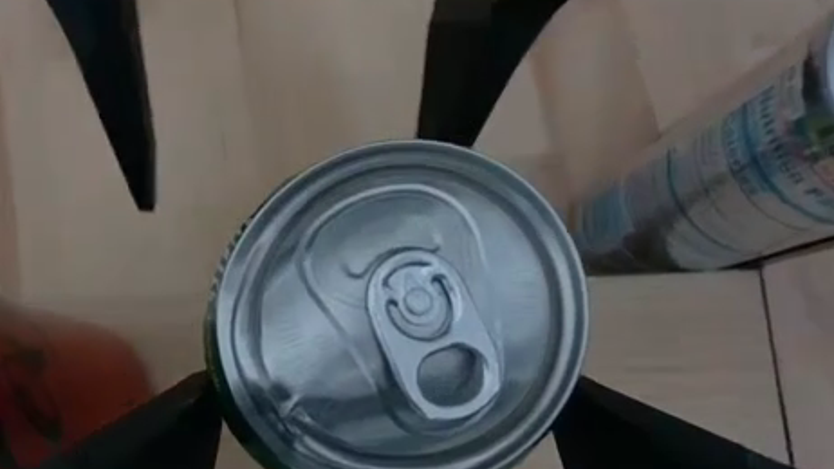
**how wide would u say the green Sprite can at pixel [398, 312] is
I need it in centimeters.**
Something like 6.1 centimeters.

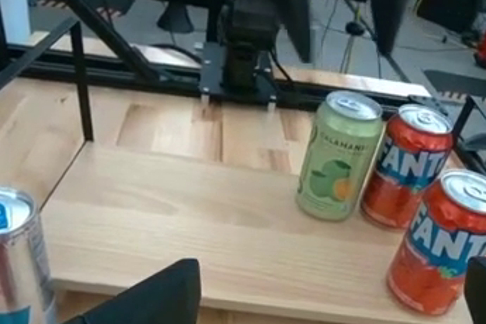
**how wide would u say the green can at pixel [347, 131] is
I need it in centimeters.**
Something like 6.2 centimeters.

